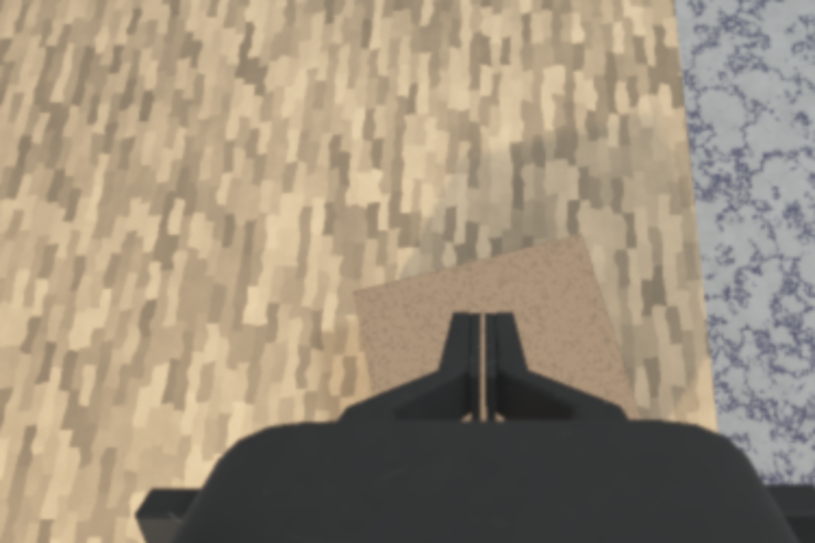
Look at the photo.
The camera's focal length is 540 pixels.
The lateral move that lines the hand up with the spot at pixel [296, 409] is 5.8in left.
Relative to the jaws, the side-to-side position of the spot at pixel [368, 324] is 3.0in left.
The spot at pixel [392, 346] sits 9.0in from the gripper's fingertips.
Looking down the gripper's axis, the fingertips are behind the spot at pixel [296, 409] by 8.8in.
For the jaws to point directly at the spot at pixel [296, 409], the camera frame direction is down.
